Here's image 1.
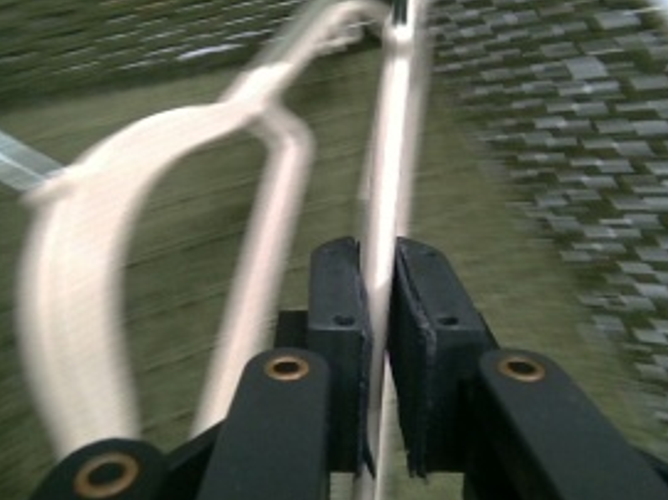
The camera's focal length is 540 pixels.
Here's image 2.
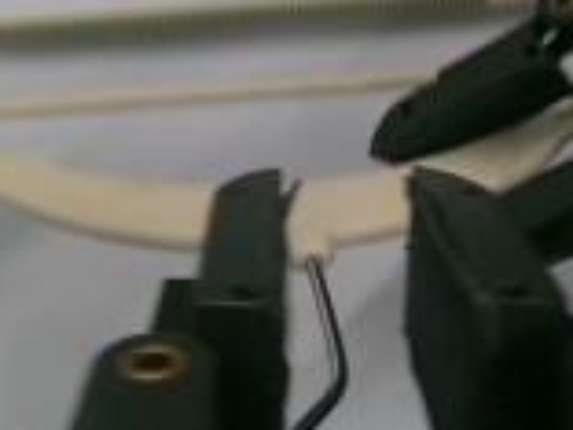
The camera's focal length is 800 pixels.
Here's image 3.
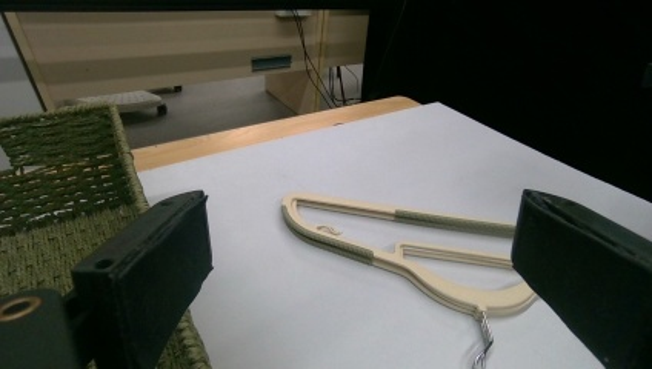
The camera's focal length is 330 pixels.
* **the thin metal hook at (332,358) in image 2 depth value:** 19.7 centimeters.
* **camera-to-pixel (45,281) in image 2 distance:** 20.3 centimeters.
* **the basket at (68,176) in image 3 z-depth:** 33.2 centimeters.
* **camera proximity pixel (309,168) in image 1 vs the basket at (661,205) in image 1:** The basket at (661,205) in image 1.
